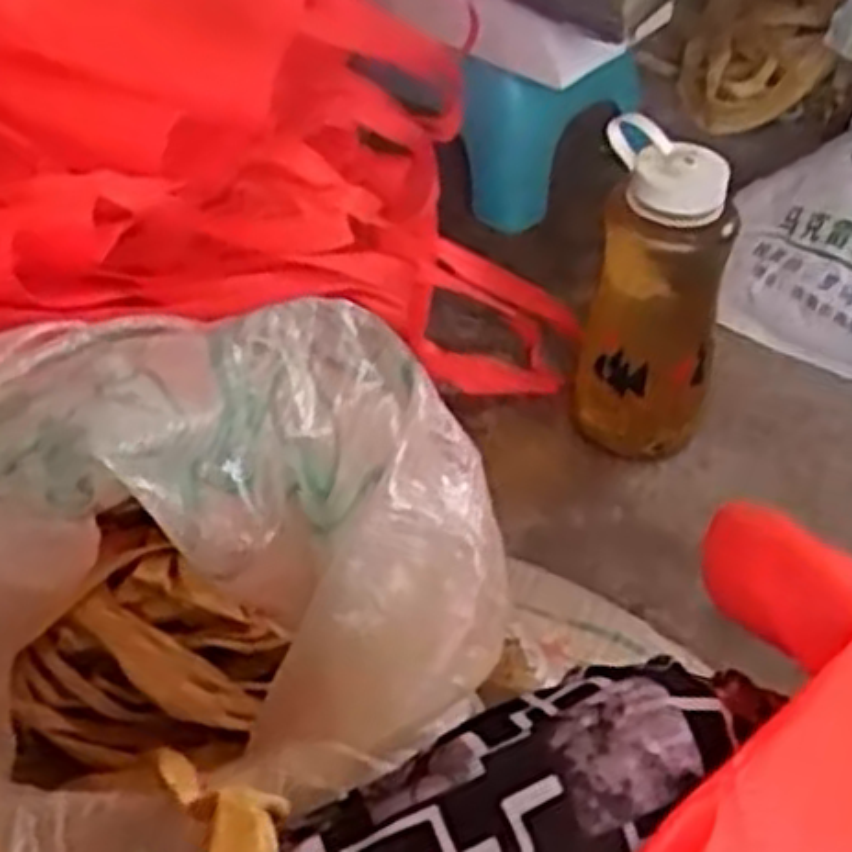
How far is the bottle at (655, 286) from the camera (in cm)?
94.7
